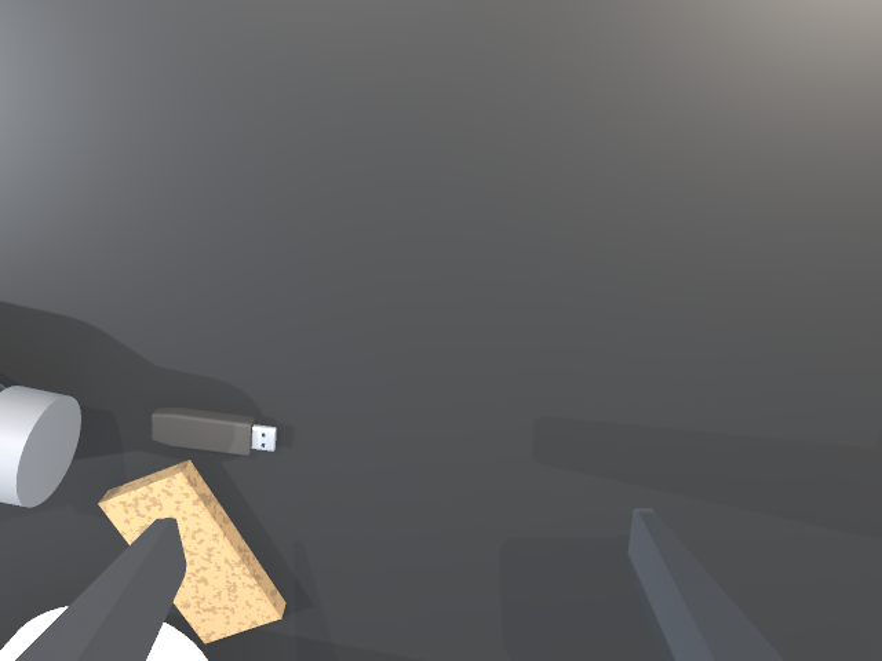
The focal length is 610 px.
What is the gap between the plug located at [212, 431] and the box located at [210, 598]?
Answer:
0.7 cm
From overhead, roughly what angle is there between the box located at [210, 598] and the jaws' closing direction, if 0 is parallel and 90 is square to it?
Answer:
69°
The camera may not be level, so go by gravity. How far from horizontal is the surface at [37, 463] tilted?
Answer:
90°
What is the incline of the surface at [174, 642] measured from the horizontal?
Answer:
85°
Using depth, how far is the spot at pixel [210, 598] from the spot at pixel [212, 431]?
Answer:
6.4 cm
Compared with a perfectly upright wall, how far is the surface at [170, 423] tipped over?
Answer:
86°
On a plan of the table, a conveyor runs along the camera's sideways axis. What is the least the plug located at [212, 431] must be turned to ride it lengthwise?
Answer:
9°
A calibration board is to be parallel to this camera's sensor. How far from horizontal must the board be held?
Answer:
22°
